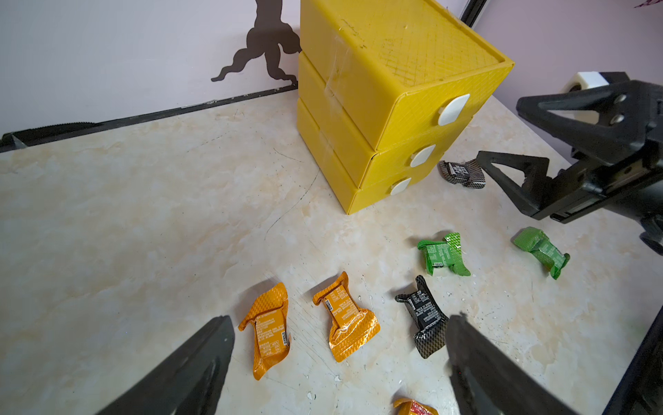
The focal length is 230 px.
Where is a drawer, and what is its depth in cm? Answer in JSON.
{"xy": [399, 61], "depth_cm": 23.5}
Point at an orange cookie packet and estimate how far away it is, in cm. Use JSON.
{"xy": [355, 326], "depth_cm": 30.3}
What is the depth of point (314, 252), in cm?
35.2
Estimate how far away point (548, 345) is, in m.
0.342
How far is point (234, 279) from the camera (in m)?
0.316
